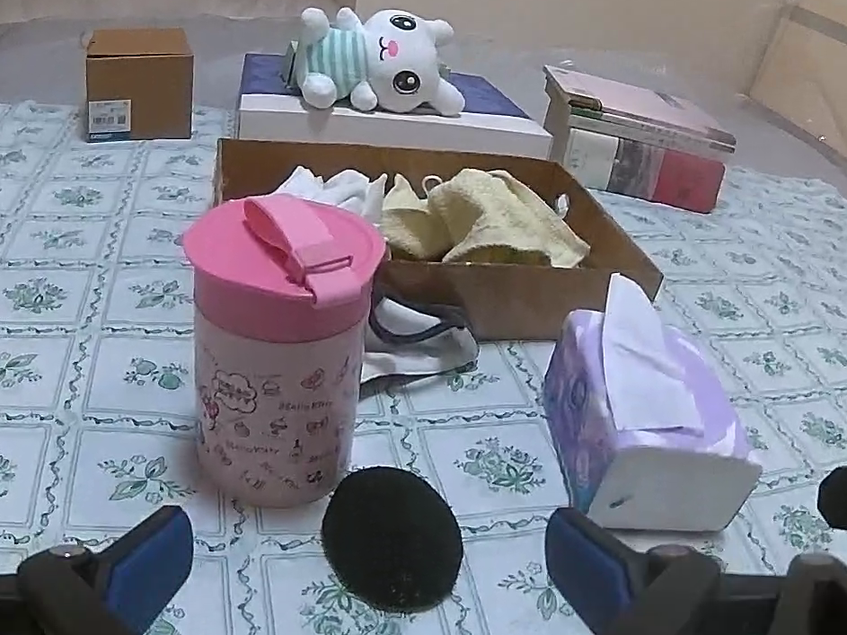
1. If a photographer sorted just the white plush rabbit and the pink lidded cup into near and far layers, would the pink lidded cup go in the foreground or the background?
the foreground
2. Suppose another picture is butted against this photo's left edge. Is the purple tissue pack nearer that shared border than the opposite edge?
no
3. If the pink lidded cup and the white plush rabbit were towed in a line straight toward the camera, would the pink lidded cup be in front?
yes
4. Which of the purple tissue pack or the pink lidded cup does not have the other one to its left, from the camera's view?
the pink lidded cup
